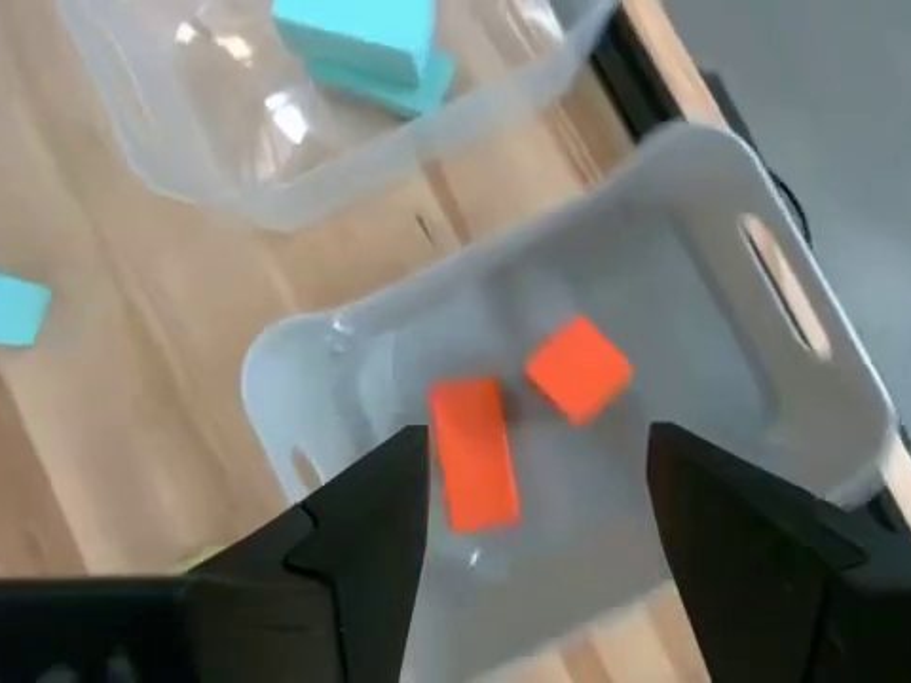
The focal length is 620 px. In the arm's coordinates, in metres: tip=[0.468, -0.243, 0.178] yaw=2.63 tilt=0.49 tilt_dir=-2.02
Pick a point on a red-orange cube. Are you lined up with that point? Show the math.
Red-orange cube: at (579, 369)
Where the gripper would land: (524, 432)
Error right in the picture ~ 0.019 m
Error up in the picture ~ 0.025 m
Picture right, in the arm's axes = (cos(yaw), sin(yaw)) = (cos(2.63), sin(2.63)) = (-0.872, 0.490)
Picture up, in the arm's axes = (-sin(yaw), cos(yaw)) = (-0.490, -0.872)
Move = error right * picture right + error up * picture up = 0.019 * (-0.872, 0.490) + 0.025 * (-0.490, -0.872) = (-0.029, -0.012) m
Goal = tip + move = (0.468, -0.243) + (-0.029, -0.012) = (0.439, -0.255) m
Distance to move = sqrt((-0.029)**2 + (-0.012)**2) = 0.031 m
Lined up (within 0.02 m)? 0.031 >= 0.02, so no
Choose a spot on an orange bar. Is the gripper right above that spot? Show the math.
Orange bar: at (469, 435)
Where the gripper would land: (524, 432)
Error right in the picture ~ -0.024 m
Error up in the picture ~ 0.000 m
Picture right, in the arm's axes = (cos(yaw), sin(yaw)) = (cos(2.63), sin(2.63)) = (-0.872, 0.490)
Picture up, in the arm's axes = (-sin(yaw), cos(yaw)) = (-0.490, -0.872)
Move = error right * picture right + error up * picture up = -0.024 * (-0.872, 0.490) + 0.000 * (-0.490, -0.872) = (0.021, -0.012) m
Goal = tip + move = (0.468, -0.243) + (0.021, -0.012) = (0.489, -0.255) m
Distance to move = sqrt(0.021**2 + (-0.012)**2) = 0.024 m
Lined up (within 0.02 m)? 0.024 >= 0.02, so no
